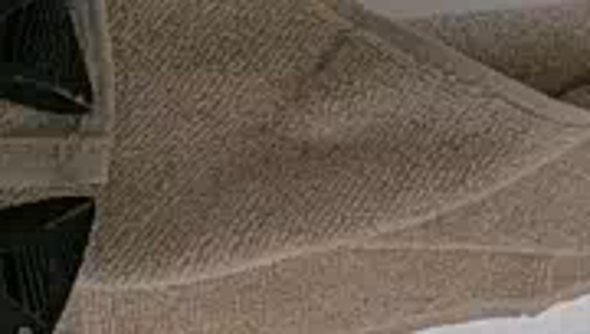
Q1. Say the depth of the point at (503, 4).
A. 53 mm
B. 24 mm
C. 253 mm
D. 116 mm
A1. C.

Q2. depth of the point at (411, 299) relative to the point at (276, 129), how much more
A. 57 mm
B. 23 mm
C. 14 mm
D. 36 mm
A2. A.

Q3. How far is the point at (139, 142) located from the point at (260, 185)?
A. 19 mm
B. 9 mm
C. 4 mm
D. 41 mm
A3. D.

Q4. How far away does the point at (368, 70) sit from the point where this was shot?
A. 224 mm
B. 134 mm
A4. A.

